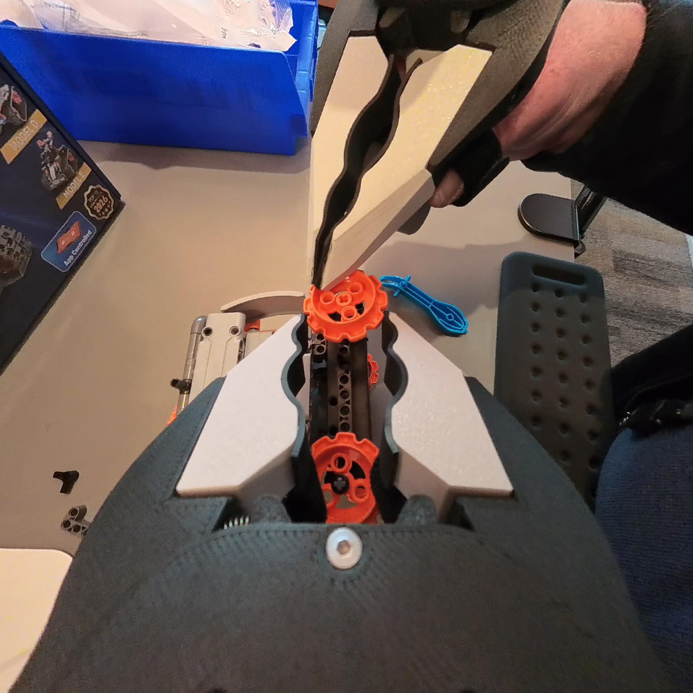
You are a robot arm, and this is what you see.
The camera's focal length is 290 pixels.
- distance camera to pixel [304, 309]: 138 millimetres.
- distance camera to pixel [600, 316]: 276 millimetres.
- d(pixel [600, 316], pixel [26, 257]): 506 millimetres.
- pixel [21, 574] depth from viewpoint: 201 millimetres.
